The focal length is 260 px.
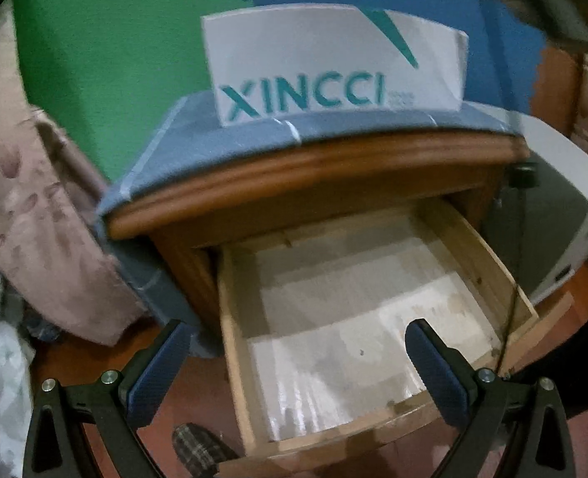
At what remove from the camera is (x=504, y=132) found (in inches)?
8.02

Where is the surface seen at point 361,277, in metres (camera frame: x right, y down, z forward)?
(0.096, 0.055, 0.355)

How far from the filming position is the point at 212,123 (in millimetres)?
242

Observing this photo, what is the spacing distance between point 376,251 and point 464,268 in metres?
0.149

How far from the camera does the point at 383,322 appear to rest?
303mm

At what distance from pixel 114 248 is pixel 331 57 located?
0.823 ft

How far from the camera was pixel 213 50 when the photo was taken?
17.0cm

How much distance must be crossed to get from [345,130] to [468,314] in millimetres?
302

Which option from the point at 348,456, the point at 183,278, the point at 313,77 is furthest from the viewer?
the point at 183,278

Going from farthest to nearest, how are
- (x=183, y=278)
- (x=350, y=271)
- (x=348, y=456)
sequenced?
(x=350, y=271) > (x=183, y=278) > (x=348, y=456)

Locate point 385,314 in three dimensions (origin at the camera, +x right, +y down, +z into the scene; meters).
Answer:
(0.120, 0.099, 0.311)

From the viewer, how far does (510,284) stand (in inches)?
9.56

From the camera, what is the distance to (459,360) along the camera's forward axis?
69mm

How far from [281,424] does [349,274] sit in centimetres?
22.2

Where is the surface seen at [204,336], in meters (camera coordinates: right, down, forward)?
(-0.127, 0.137, 0.329)

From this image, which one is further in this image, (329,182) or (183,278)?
(183,278)

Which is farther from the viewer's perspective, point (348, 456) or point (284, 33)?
point (284, 33)

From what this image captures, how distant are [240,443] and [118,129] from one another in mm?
751

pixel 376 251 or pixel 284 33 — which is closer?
pixel 284 33

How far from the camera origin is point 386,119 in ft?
0.598

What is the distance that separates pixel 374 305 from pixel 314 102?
0.257m

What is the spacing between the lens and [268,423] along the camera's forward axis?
0.226 m

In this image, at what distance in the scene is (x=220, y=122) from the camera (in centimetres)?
23.8
